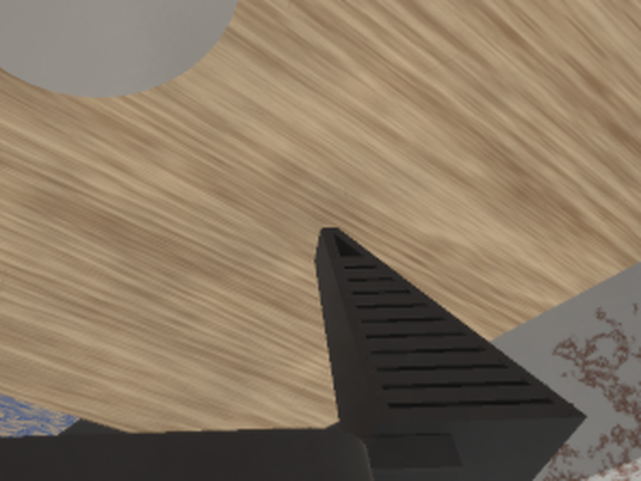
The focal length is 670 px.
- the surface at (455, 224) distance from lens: 333 mm
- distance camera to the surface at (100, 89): 227 mm
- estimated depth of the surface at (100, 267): 311 mm
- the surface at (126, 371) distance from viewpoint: 387 mm
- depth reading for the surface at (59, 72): 218 mm
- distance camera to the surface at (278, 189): 292 mm
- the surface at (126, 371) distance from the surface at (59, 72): 216 mm
